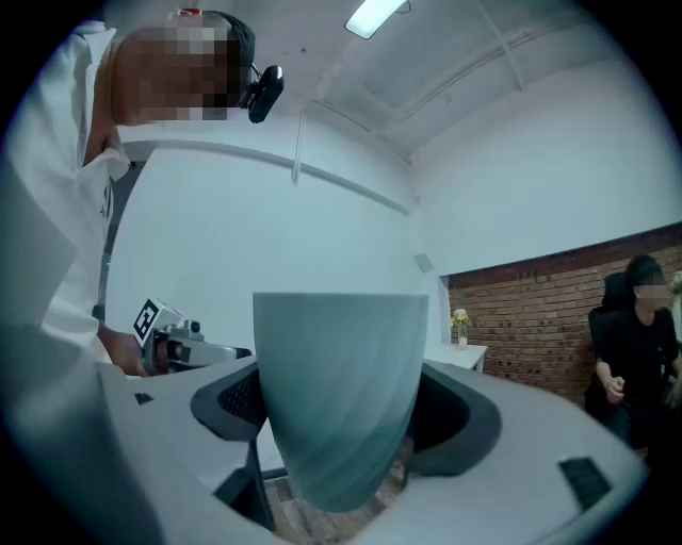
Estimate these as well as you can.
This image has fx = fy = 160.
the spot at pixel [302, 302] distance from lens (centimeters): 6.2
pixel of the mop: No mop in this image.
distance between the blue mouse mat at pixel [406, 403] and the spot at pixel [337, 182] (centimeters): Not in frame.
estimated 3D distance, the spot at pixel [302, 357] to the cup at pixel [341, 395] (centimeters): 2.5
